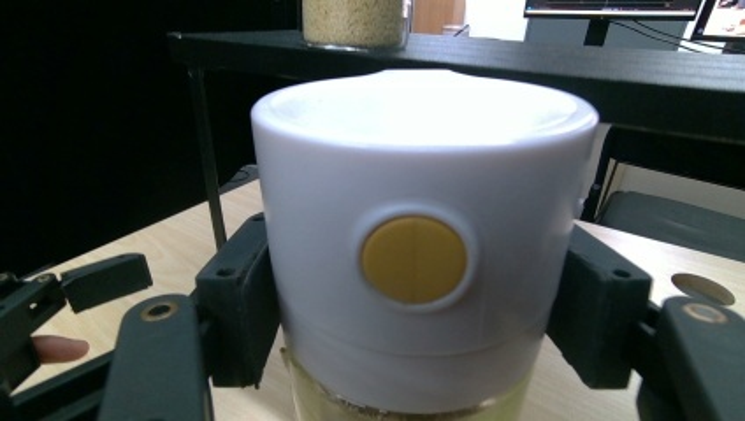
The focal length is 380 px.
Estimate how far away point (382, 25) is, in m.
0.184
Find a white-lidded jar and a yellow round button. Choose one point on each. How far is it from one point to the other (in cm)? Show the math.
White-lidded jar: at (422, 192), depth ~ 5.2 cm
Yellow round button: at (415, 258), depth ~ 5.5 cm
Gap in the image plane ~ 1.0 cm
Depth gap = 5.5 - 5.2 = 0.3 cm
Straight-line distance = sqrt(gap in the image plane**2 + depth gap**2) = sqrt(1.0**2 + 0.3**2) = 1.0 cm
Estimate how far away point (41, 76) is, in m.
0.962
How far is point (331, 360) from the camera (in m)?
0.070
